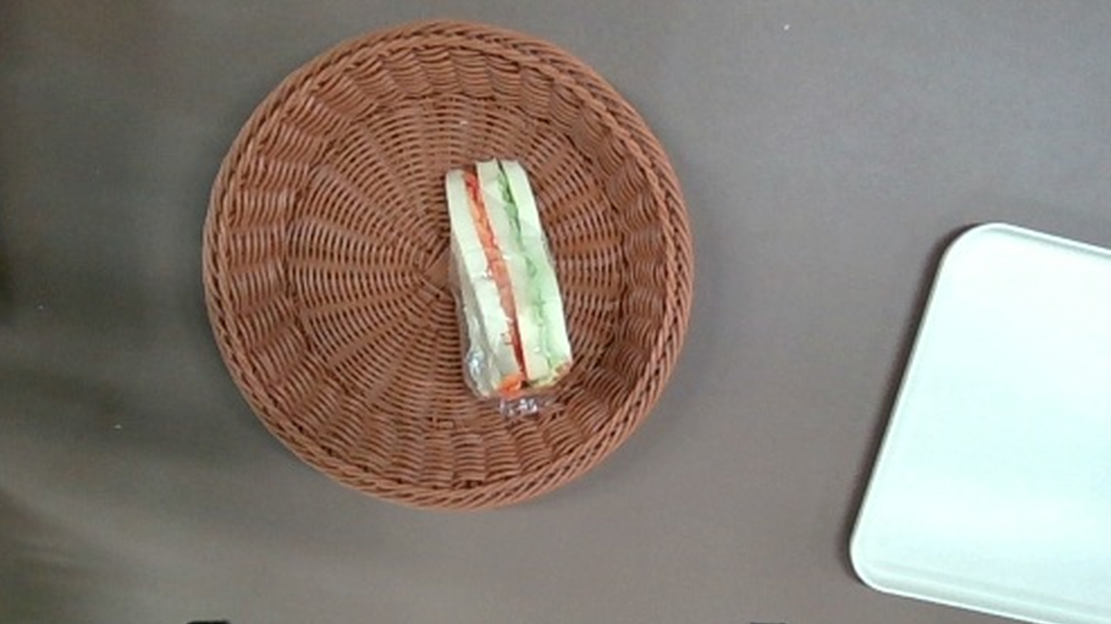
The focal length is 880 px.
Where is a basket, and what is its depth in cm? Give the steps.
Location: (298, 289)
Endpoints: (203, 265), (692, 265)
Apparent span = 692 - 203 = 489 px
Physical span ~ 29.4 cm
Distance = focal length * physical span / apparent span = 880 * 29.4 / 489 = 52.9 cm
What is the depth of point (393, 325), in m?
0.573
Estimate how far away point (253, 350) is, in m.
0.543
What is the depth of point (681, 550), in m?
0.620
